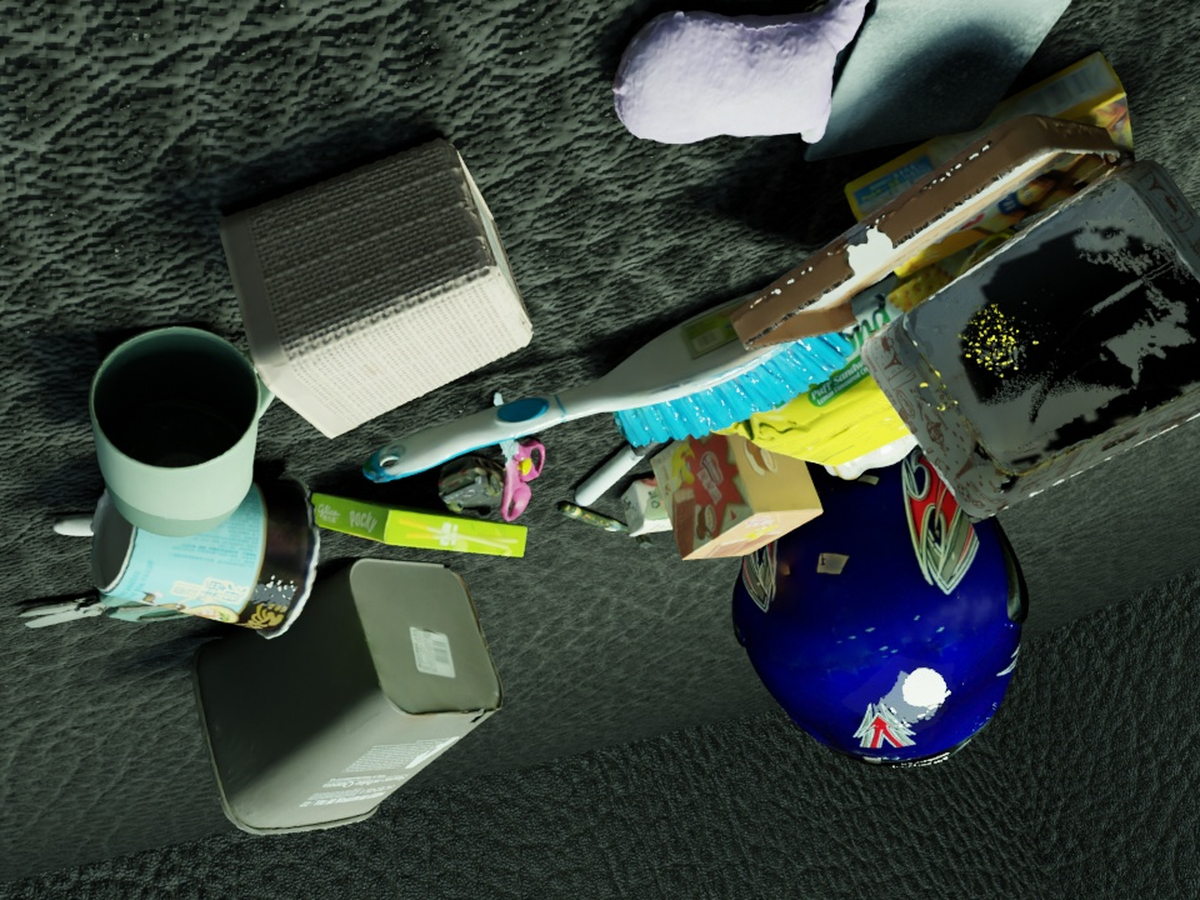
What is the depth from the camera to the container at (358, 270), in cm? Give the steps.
Edges: (248, 344), (503, 248)
Physical size parallel to the image plane ≈ 12.5 cm
Size in pixels = √((503 - 248)² + (344 - 248)²) = 272 px
Focal length ≈ 1150 px
Depth = focal length × physical size / size in pixels = 1150 × 12.5 / 272 = 52.8 cm
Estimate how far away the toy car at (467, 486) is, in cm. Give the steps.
Edges: (437, 486), (504, 486)
Physical size parallel to the image plane ≈ 5.0 cm
Size in pixels = 504 - 437 = 67 px
Depth = focal length × physical size / size in pixels = 1150 × 5.0 / 67 = 85.8 cm
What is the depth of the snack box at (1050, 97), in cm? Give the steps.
Edges: (854, 216), (1118, 75)
Physical size parallel to the image plane ≈ 16.5 cm
Size in pixels = √((1118 - 854)² + (216 - 75)²) = 299 px
Depth = focal length × physical size / size in pixels = 1150 × 16.5 / 299 = 63.5 cm
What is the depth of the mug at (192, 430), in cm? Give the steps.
Edges: (180, 326), (180, 536)
Physical size parallel to the image plane ≈ 11.4 cm
Size in pixels = 536 - 326 = 210 px
Depth = focal length × physical size / size in pixels = 1150 × 11.4 / 210 = 62.4 cm
